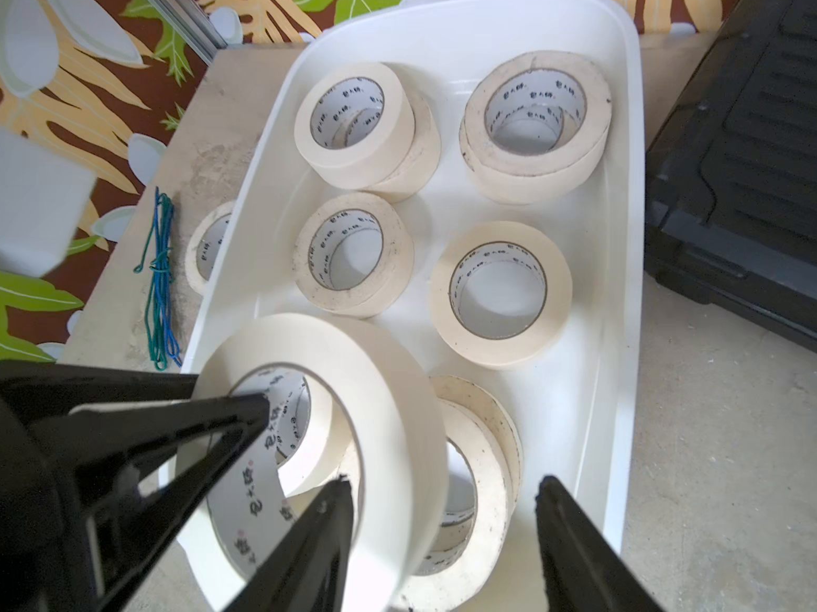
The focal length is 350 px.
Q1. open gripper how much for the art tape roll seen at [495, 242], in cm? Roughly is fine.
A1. Approx. 11cm.

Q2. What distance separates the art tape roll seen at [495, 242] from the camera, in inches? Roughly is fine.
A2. Approx. 12in.

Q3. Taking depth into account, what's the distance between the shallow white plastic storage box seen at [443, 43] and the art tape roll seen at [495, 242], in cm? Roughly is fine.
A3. Approx. 21cm.

